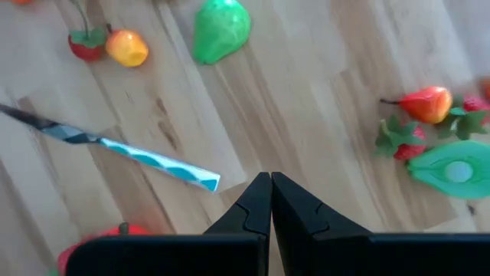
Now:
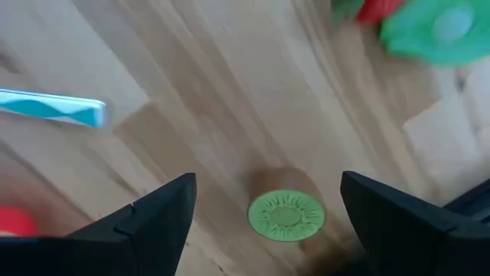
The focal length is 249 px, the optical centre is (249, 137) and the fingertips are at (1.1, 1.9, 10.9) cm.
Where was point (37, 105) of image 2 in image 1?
[184, 172]
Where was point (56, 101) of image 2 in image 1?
[196, 172]
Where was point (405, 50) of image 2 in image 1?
[424, 180]
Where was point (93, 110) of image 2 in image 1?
[215, 180]
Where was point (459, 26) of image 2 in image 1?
[463, 174]
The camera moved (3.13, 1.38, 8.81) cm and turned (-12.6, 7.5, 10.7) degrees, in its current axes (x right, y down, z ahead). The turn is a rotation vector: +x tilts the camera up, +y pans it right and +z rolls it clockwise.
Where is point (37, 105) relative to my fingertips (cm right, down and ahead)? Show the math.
Match in image 1: (184, 172)
Lens distortion: small
Corrected for the turn = (184, 172) rotated by (12.6, -7.5, -10.7) degrees = (152, 132)
Disparity in x = 152 - 37 = 115 px
Pixels from centre = 152 - 249 = -97 px
Depth = (focal length * move right - pixels from centre * move ahead) / disparity = (249 * 3.13 - (-97) * 8.81) / 115 = (779.37 - (-854.57)) / 115 = 1633.94 / 115 = 14.2 cm
Right of the camera ~ -12.3 cm
Down from the camera ~ -1.9 cm
From the fingertips = (right, down, depth) - fingertips = (-12.3, -1.9, 14.2) - (1.1, 1.9, 10.9) = (-13.4, -3.8, 3.3) cm
If I closed now, would that point be between the fingertips? no
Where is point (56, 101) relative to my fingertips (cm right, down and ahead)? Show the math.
Match in image 1: (196, 172)
Lens distortion: small
Corrected for the turn = (196, 172) rotated by (12.6, -7.5, -10.7) degrees = (164, 130)
Disparity in x = 164 - 56 = 108 px
Pixels from centre = 164 - 249 = -85 px
Depth = (focal length * move right - pixels from centre * move ahead) / disparity = (249 * 3.13 - (-85) * 8.81) / 108 = (779.37 - (-748.85)) / 108 = 1528.22 / 108 = 14.2 cm
Right of the camera ~ -11.2 cm
Down from the camera ~ -2.1 cm
From the fingertips = (right, down, depth) - fingertips = (-11.2, -2.1, 14.2) - (1.1, 1.9, 10.9) = (-12.3, -4.0, 3.3) cm
If I closed now, would that point be between the fingertips? no
